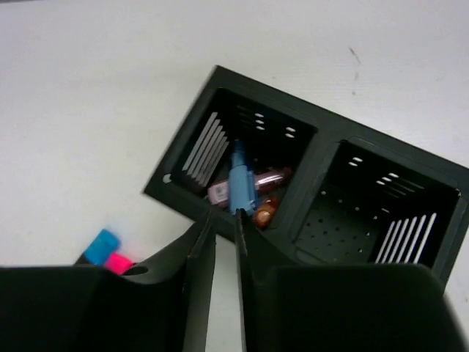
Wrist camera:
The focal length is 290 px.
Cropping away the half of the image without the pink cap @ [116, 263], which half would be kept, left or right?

left

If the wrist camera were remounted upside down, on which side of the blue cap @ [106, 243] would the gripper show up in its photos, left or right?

left

